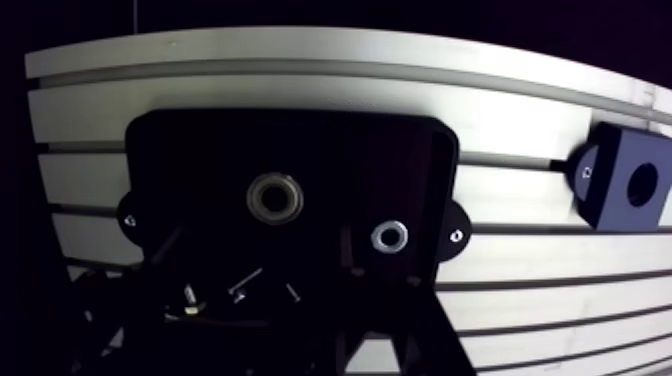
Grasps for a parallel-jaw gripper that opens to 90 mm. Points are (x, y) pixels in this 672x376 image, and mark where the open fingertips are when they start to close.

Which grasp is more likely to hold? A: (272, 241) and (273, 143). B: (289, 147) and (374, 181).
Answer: A

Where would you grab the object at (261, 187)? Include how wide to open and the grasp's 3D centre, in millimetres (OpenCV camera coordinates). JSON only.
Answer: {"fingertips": [[233, 180], [318, 209]], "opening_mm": 55, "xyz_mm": [-34, -2, 233]}

